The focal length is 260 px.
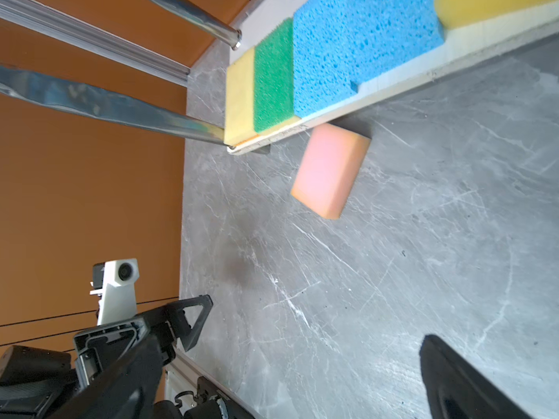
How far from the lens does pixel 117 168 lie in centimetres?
69.9

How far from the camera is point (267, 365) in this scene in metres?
0.427

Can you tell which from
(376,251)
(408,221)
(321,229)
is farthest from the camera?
(321,229)

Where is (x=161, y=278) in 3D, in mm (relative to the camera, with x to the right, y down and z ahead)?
(-325, 179, 757)

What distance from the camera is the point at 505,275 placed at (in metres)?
0.208

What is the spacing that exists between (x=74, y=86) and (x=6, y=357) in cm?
28.9

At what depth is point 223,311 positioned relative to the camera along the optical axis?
538 millimetres

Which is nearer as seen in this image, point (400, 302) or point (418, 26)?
point (418, 26)

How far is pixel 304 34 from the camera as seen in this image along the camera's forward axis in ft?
0.937

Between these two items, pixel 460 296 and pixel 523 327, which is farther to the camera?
pixel 460 296

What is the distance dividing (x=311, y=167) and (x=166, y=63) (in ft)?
2.184

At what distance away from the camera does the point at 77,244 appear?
642mm

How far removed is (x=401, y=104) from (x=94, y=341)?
39.6 centimetres

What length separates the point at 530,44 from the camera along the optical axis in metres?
0.200

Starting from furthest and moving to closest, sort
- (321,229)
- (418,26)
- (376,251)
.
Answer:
1. (321,229)
2. (376,251)
3. (418,26)

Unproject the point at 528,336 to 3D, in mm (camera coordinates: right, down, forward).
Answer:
(189, 90, 197)

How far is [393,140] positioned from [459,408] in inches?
9.98

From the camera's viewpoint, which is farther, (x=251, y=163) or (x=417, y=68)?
(x=251, y=163)

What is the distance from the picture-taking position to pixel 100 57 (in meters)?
0.689

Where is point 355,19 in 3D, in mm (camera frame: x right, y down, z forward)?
(71, -164, 233)

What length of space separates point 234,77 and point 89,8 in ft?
1.606

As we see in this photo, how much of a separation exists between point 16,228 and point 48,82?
47.2cm

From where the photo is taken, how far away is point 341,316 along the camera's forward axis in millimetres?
326
